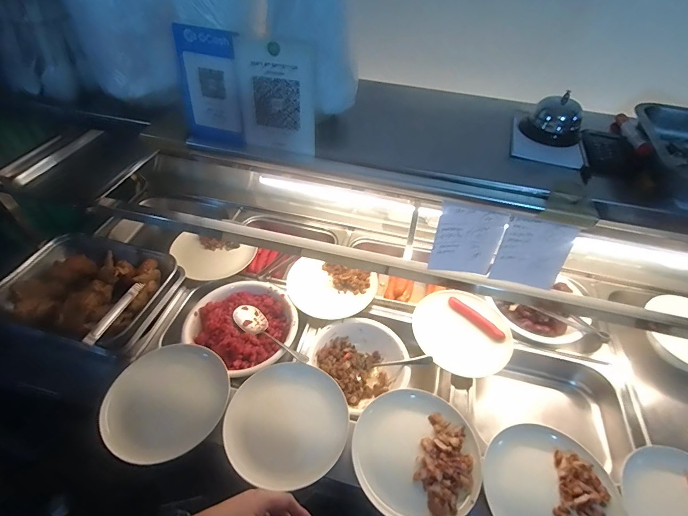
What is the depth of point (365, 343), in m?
0.777
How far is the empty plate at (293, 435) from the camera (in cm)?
67.7
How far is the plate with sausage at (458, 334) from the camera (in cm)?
83.9
